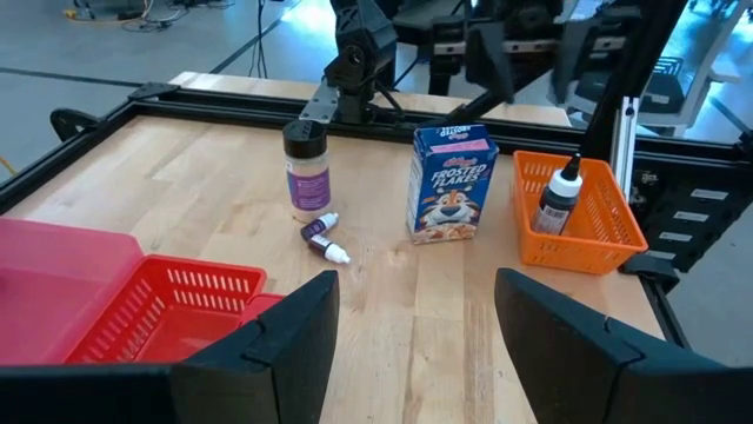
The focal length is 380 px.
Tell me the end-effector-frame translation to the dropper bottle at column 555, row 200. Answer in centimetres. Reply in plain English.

It's 16.3cm right, 5.8cm down and 26.0cm forward.

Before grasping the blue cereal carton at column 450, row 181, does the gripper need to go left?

no

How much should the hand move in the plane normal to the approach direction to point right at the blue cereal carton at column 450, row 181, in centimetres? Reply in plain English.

The gripper should go 5.8cm right and 4.1cm down.

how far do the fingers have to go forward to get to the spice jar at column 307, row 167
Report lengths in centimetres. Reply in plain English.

That'd be 29.3cm.

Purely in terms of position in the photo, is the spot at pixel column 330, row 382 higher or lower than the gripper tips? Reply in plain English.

In the photo, the spot at pixel column 330, row 382 appears lower than the gripper tips.

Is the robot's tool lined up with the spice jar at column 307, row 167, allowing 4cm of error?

no

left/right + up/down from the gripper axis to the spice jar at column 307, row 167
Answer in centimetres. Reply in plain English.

It's 8.6cm left and 3.3cm down in the gripper's frame.

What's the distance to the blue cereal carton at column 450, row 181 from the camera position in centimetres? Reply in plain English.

I'd say 37.4cm.

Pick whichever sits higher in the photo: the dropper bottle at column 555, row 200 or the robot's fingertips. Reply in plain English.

The dropper bottle at column 555, row 200 is higher in the photo.

